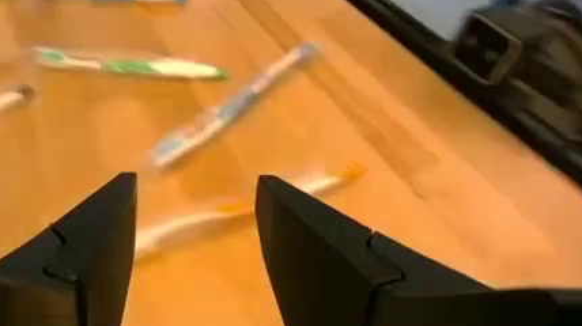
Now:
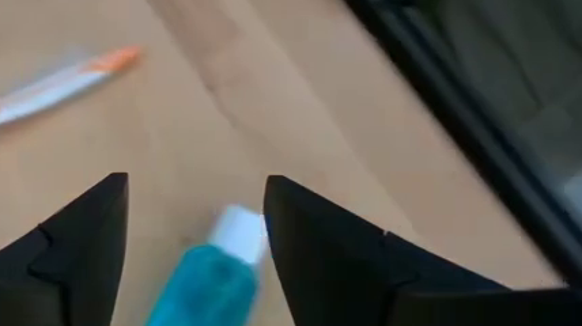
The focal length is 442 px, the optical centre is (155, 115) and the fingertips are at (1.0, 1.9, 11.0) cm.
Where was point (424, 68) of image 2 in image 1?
out of view
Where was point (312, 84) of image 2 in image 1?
[510, 201]
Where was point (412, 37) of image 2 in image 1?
out of view
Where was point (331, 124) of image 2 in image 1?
[534, 230]
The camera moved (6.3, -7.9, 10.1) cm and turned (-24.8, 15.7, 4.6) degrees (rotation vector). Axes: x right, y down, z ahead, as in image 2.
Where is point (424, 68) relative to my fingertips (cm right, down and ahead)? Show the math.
In image 1: out of view, so can't triangulate
Depth by eye ≈ 22.4 cm
Right of the camera ≈ 13.8 cm
Down from the camera ≈ -2.4 cm
Offset = (right, down, depth) − fingertips = (13.8, -2.4, 22.4) − (1.0, 1.9, 11.0) = (12.8, -4.3, 11.4) cm
Would the fingertips close on that exact spot? no
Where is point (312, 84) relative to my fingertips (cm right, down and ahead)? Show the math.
In image 1: (510, 201)
Lens distortion: small
Without the rotation = (510, 201) rotated by (24.8, -15.7, -4.6) degrees = (345, -14)
Parallax in y = -14 − 84 = -98 px
Pixels from centre = -14 − 115 = -129 px
Depth = (focal length × move down − pixels from centre × move ahead) ÷ parallax = (442 × (-7.9) − (-129) × 10.1) ÷ (-98) = (-3491.8 − (-1302.9)) ÷ (-98) = -2188.9 ÷ (-98) = 22.3 cm
Right of the camera = (x − centre x) × depth ÷ focal length = (312 − 155) × 22.3 ÷ 442 = 7.9 cm
Down from the camera = (y − centre y) × depth ÷ focal length = (84 − 115) × 22.3 ÷ 442 = -1.6 cm
Offset = (right, down, depth) − fingertips = (7.9, -1.6, 22.3) − (1.0, 1.9, 11.0) = (6.9, -3.5, 11.3) cm
Would the fingertips close on that exact spot? no
